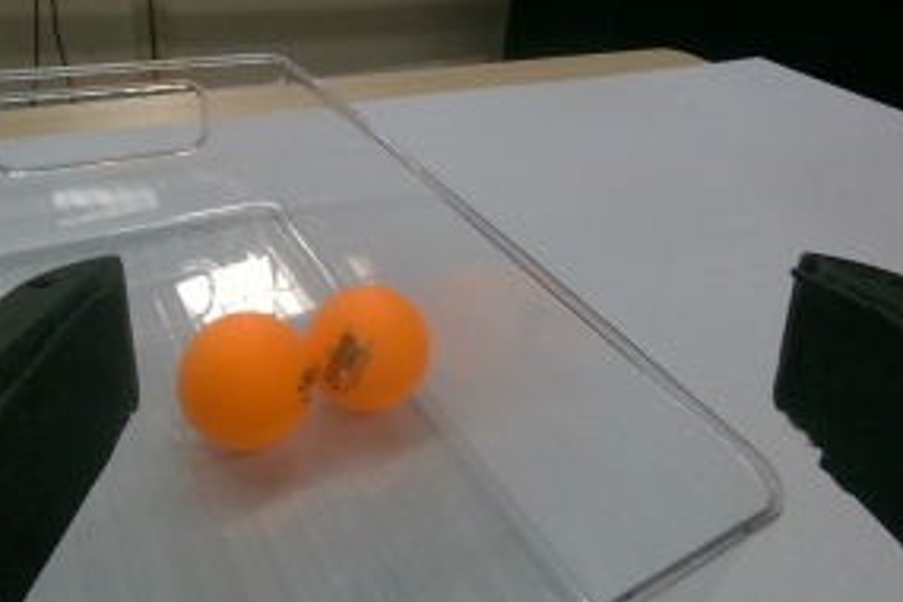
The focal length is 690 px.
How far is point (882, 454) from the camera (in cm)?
7.3
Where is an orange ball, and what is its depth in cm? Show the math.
Position in the image: (245, 372)
Endpoints: (179, 381), (312, 381)
Apparent size = 312 - 179 = 133 px
Real size ~ 3.8 cm
Distance from the camera = focal length * real size / apparent size = 690 * 3.8 / 133 = 19.7 cm
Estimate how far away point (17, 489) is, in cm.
6.3
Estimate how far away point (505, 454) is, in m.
0.226
